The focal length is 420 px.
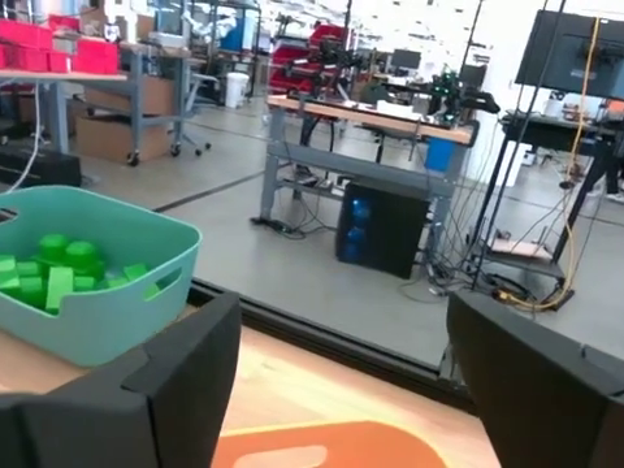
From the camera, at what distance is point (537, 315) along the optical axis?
221.8 cm

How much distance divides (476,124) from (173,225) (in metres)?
2.452

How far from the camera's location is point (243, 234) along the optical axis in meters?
2.555

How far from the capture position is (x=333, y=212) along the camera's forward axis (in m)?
3.095

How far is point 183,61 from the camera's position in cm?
352.6

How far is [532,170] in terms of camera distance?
4867mm

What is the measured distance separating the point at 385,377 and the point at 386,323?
1.621 m

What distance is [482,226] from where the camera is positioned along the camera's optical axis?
9.273 ft

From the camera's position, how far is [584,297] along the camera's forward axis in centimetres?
251.3

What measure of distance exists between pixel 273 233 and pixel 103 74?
1.579m

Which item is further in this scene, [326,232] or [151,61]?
[151,61]

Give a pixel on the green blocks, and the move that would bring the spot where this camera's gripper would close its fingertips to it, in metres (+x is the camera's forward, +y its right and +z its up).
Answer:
(55, 276), offset (0.240, -0.226, -0.017)

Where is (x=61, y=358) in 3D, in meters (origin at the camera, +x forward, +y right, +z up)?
(0.316, -0.192, -0.095)

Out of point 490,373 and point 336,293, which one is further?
point 336,293

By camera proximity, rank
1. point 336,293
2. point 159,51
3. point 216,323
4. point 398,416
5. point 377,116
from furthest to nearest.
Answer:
point 159,51, point 377,116, point 336,293, point 398,416, point 216,323

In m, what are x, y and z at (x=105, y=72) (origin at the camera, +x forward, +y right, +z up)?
(2.787, -1.387, 1.088)

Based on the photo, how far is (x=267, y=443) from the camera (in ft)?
0.622

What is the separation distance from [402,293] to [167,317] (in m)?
1.962
